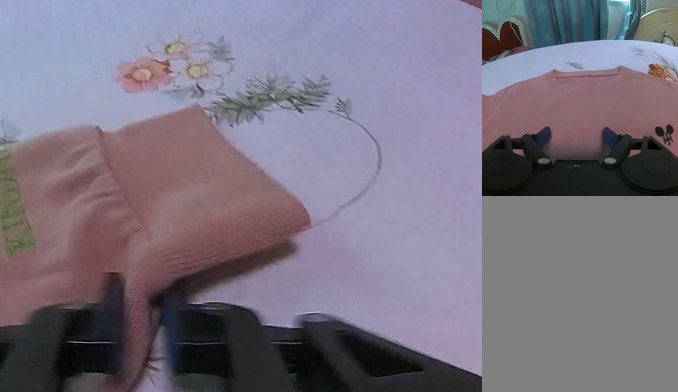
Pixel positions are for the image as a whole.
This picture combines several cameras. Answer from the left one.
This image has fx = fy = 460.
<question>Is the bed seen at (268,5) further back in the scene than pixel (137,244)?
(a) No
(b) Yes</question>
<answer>b</answer>
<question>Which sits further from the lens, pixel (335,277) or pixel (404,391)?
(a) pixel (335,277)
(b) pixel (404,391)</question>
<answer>a</answer>
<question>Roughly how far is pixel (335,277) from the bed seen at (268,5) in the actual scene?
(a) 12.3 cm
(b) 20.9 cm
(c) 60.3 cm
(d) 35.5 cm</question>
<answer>b</answer>
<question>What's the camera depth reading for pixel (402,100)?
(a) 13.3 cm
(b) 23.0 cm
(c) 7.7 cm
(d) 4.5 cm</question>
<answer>b</answer>
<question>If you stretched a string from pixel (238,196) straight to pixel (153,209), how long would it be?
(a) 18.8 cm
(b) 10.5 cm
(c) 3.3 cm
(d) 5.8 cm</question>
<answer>c</answer>
